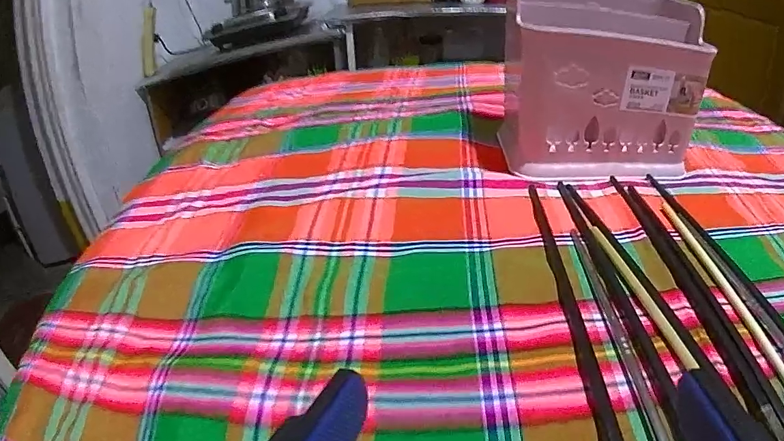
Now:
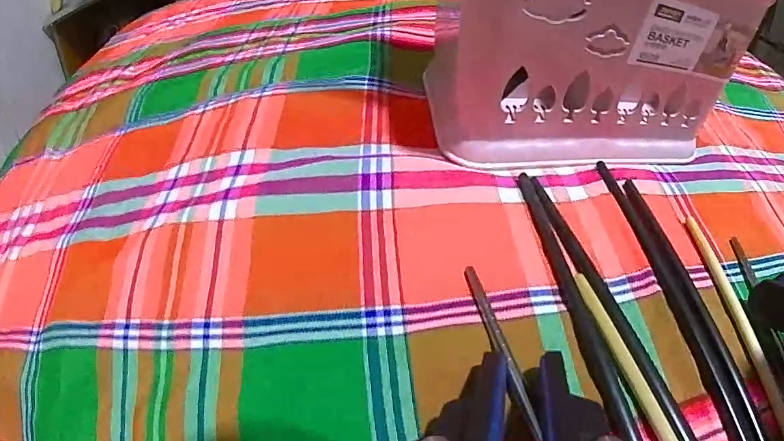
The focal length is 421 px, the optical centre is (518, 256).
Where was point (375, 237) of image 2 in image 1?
[473, 209]
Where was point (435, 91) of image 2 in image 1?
[506, 141]
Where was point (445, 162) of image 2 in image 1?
[515, 176]
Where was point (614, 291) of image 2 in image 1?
[617, 237]
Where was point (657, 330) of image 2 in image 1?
[644, 256]
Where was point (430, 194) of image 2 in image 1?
[506, 191]
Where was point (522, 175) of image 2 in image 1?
[560, 182]
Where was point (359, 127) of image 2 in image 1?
[459, 158]
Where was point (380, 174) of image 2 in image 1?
[475, 180]
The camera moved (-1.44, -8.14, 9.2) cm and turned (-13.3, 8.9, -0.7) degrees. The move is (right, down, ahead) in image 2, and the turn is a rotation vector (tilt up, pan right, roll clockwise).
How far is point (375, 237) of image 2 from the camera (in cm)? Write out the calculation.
Same point in image 1: (473, 209)
Lens distortion: small
Without the rotation = (473, 209) rotated by (13.3, -8.9, 0.7) degrees = (402, 101)
Parallax in y = 101 - 237 = -136 px
Pixels from centre = 101 - 256 = -155 px
Depth = (focal length * move down - pixels from centre * move ahead) / parallax = (421 * (-8.14) - (-155) * 9.2) / (-136) = (-3426.94 - (-1426)) / (-136) = -2000.94 / (-136) = 14.7 cm
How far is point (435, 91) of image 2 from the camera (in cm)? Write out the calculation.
Same point in image 1: (506, 141)
Lens distortion: too large to triangulate
Depth ~ 19.4 cm
